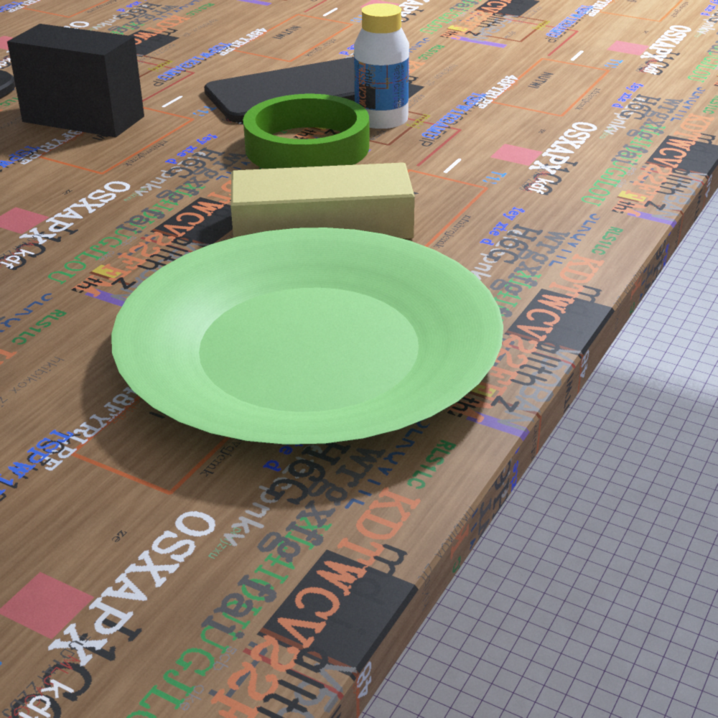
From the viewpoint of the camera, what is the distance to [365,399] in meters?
0.602

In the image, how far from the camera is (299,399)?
23.71 inches

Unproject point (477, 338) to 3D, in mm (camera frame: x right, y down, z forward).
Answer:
(65, -11, 626)

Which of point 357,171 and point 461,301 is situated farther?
point 357,171

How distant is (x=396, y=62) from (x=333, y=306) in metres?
0.276

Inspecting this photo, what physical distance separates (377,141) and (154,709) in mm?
534

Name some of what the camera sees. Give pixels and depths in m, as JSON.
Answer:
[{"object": "block", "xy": [324, 199], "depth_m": 0.728}]

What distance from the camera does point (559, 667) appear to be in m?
1.476

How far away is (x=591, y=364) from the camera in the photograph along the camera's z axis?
66.6 cm

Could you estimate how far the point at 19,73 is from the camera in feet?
2.913

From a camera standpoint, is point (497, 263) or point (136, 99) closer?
point (497, 263)

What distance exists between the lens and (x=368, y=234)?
715mm

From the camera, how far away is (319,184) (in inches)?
29.31

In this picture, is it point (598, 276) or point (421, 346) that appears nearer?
point (421, 346)

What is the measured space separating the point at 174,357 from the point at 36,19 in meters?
0.628

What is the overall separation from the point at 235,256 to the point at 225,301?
0.124 ft

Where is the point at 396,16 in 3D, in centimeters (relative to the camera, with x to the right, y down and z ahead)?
(2.8, -25.6, 85.6)

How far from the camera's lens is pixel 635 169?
0.833 meters
